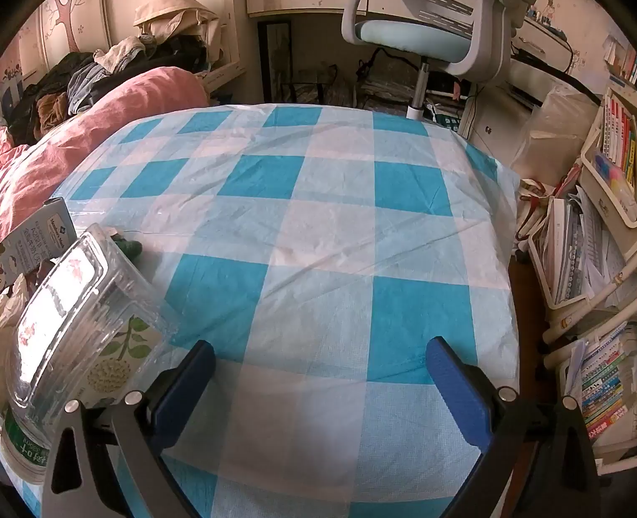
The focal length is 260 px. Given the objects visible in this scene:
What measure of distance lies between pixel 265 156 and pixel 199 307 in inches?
5.36

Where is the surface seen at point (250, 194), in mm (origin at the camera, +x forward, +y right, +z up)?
(170, -47, 45)

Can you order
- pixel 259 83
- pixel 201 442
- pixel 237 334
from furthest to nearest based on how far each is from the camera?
pixel 259 83 → pixel 237 334 → pixel 201 442

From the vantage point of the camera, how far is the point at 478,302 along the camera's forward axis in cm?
11.8

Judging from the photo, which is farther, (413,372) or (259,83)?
(259,83)

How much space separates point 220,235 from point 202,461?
4.89 inches

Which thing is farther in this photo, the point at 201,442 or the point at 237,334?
the point at 237,334

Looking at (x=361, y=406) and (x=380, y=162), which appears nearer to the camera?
(x=361, y=406)

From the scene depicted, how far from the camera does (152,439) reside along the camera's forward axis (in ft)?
0.162

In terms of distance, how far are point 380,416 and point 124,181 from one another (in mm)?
284

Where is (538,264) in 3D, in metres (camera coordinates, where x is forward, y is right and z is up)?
(0.512, 0.599, -0.007)

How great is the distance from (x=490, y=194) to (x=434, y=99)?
1057mm

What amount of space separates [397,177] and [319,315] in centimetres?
12.2

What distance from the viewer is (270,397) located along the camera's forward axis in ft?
0.313

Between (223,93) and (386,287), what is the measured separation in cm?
90.3

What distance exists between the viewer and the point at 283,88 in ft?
3.253

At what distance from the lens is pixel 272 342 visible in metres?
0.110

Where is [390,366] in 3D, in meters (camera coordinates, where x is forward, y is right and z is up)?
(0.102, 0.031, -0.046)

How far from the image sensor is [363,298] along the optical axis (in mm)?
123

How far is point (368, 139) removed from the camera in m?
0.213

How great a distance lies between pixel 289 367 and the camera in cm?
10.3

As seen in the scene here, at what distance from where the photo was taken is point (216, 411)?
0.090 m

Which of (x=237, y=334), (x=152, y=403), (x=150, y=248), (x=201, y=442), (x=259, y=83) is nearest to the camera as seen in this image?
(x=152, y=403)
